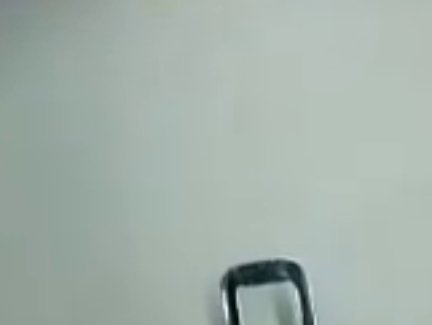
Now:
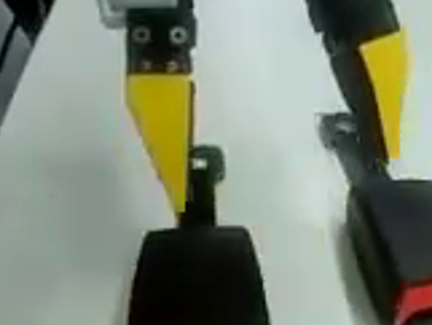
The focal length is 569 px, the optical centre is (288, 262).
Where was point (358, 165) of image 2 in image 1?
out of view
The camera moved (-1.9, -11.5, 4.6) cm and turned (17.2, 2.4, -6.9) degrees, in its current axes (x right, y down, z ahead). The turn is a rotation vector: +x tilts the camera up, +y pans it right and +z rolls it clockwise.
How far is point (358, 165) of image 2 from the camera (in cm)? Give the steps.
In image 1: out of view, so can't triangulate
Depth ≈ 29.1 cm
